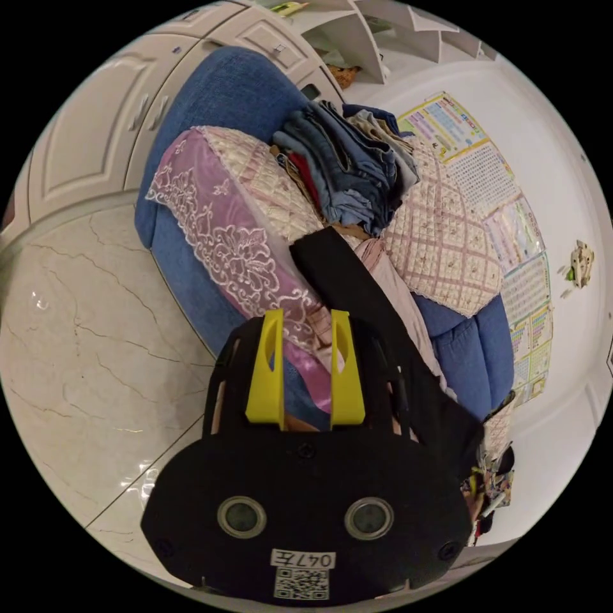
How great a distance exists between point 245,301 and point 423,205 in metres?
1.156

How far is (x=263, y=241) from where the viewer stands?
31.8 cm

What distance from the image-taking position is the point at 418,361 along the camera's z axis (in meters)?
0.592

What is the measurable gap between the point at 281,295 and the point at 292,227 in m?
0.165

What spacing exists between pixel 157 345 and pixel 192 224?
0.653 metres

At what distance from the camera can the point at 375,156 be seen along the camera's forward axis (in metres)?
0.391

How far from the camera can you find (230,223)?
0.316 meters

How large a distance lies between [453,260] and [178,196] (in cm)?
137.0

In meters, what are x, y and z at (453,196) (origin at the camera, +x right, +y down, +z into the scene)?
(0.928, -0.744, 0.789)

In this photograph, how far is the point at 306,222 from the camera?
0.427 metres

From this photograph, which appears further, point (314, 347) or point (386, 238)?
point (386, 238)

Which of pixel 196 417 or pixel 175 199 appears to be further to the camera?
pixel 196 417

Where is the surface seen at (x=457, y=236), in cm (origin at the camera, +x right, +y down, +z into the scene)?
(92.9, -47.6, 84.3)

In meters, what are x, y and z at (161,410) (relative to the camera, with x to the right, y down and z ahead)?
(-0.657, 0.435, 0.553)

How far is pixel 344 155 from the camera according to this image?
402 millimetres

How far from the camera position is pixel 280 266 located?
0.329 m

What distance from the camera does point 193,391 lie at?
70.0cm

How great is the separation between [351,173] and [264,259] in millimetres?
387

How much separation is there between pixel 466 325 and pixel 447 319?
0.216m

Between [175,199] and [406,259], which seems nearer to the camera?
[175,199]

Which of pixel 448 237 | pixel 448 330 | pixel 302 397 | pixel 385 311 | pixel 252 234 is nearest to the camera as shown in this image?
pixel 252 234

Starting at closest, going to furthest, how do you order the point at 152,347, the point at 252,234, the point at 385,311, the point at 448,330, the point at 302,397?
the point at 252,234 → the point at 302,397 → the point at 385,311 → the point at 152,347 → the point at 448,330

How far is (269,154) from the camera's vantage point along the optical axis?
0.471 meters
